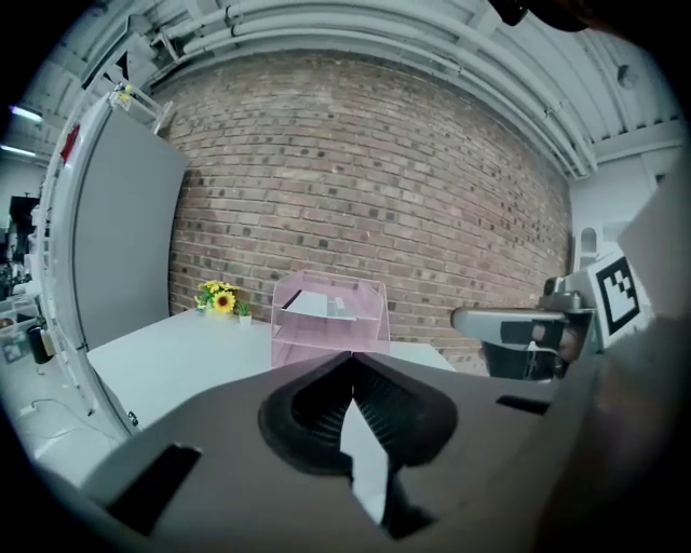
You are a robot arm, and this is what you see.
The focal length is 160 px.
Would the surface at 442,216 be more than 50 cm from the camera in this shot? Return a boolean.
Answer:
true
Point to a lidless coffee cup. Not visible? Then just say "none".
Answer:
none
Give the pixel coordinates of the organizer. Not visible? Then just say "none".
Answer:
329,329
